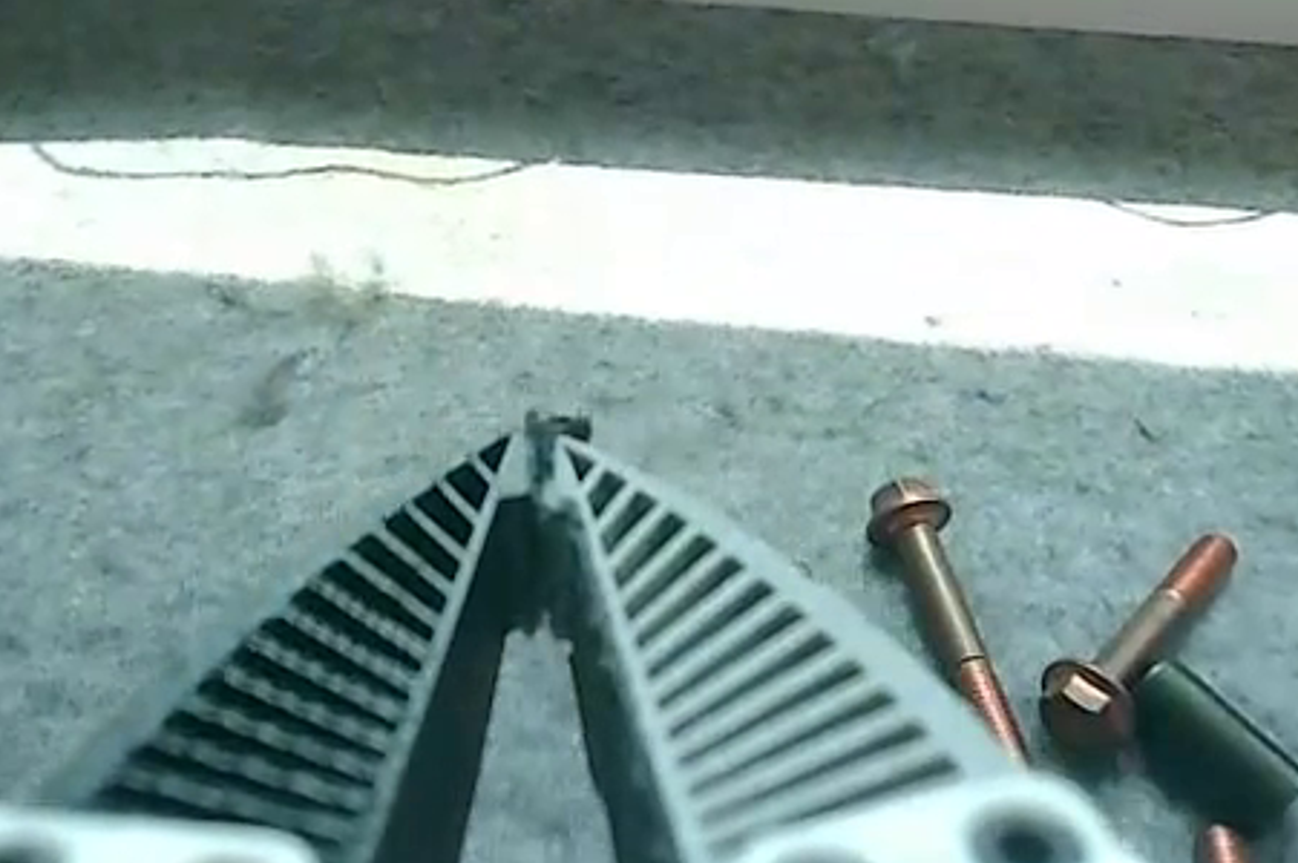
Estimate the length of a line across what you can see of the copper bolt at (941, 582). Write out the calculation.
True size ≈ 5.9 cm
Edges: (888, 484), (1018, 724)
Size in the image = √((1018 − 888)² + (724 − 484)²) = 273 px
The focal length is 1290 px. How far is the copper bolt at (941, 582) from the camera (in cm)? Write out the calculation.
Depth = focal length × true size / size in the image = 1290 × 5.9 / 273 = 27.9 cm
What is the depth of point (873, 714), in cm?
9.0
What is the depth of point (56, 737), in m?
0.26
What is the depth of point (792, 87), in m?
0.47
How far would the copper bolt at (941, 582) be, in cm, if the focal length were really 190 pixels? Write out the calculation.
Depth = focal length × true size / size in the image = 190 × 5.9 / 273 = 4.1 cm
